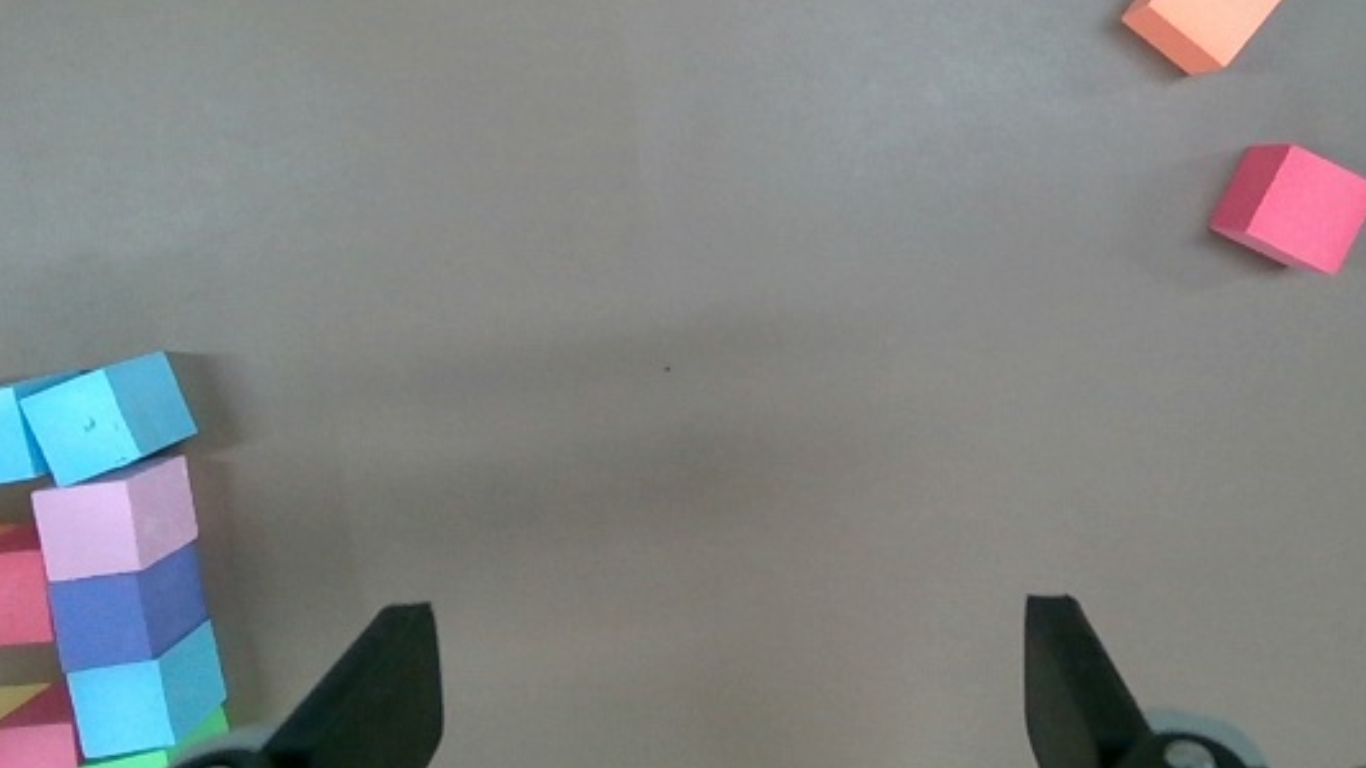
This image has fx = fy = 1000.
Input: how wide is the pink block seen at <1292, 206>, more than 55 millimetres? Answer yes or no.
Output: Yes.
